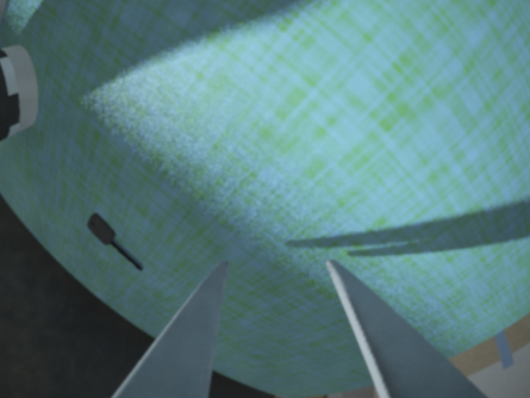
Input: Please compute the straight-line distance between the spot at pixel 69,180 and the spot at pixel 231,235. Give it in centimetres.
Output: Roughly 11.7 centimetres in a straight line.
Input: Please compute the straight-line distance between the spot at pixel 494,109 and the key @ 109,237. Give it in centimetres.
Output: Roughly 21.9 centimetres in a straight line.
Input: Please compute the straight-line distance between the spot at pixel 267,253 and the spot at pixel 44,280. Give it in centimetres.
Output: Roughly 30.2 centimetres in a straight line.
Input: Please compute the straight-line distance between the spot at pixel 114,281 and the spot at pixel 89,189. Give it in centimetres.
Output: Roughly 10.2 centimetres in a straight line.
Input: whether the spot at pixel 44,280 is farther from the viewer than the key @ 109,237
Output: yes
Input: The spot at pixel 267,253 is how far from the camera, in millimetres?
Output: I'd say 125 millimetres.
